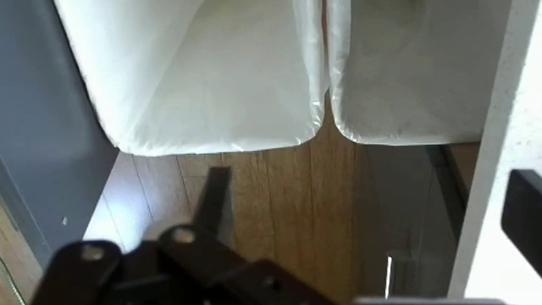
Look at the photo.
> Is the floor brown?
Yes, it's brown.
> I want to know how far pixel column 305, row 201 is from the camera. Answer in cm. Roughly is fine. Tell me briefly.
Its depth is about 171 cm.
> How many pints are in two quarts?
Four pints
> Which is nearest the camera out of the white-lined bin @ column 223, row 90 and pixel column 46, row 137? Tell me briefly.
Looks like pixel column 46, row 137.
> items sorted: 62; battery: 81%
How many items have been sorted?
62 items
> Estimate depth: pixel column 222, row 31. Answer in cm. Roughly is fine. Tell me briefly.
Approximately 82 cm.
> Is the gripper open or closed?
The gripper looks open.
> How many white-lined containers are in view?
There are two white-lined containers.
